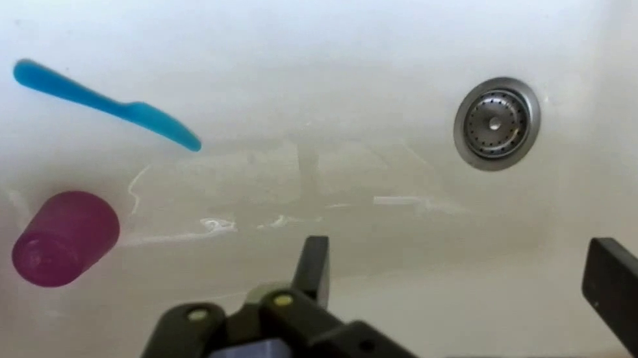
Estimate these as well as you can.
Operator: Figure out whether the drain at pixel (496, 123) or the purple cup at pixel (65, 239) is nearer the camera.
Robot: the purple cup
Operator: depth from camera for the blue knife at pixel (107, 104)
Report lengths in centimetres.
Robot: around 47 centimetres
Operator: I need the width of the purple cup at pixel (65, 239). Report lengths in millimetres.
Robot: around 69 millimetres
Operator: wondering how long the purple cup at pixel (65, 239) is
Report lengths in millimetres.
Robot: around 103 millimetres
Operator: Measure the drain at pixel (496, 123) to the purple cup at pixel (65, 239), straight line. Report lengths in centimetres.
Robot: around 47 centimetres
